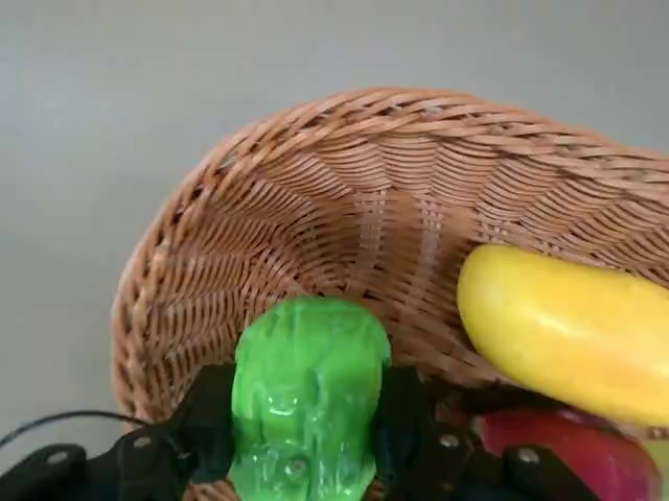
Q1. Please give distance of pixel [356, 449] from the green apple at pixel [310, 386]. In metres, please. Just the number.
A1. 0.023

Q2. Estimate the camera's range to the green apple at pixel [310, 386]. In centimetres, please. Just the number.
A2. 11.5

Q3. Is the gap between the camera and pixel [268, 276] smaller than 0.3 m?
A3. Yes.

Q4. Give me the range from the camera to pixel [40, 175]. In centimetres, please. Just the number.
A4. 23.9

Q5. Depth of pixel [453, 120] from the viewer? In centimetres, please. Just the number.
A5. 15.2

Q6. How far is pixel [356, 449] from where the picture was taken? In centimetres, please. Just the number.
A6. 11.6

